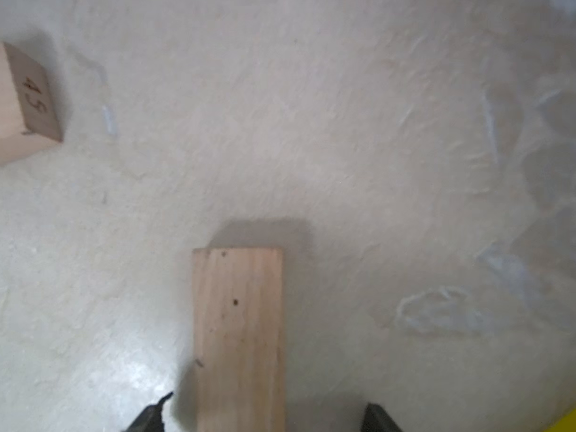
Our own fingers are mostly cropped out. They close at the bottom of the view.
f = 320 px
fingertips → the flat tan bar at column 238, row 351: 2.6 cm
